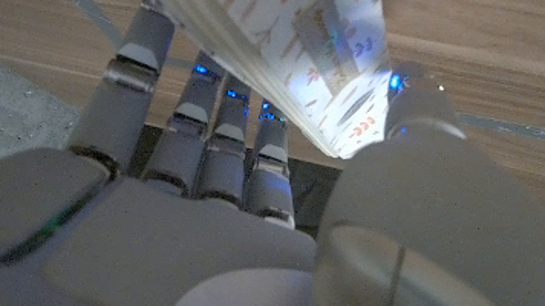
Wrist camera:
Of the surface at (74, 3) and the surface at (2, 75), the one in front from the camera's view is the surface at (74, 3).
The surface at (455, 101) is at a depth of 23.4 cm.
Looking at the surface at (530, 178) and the surface at (110, 42), what sits nearer the lens is the surface at (110, 42).
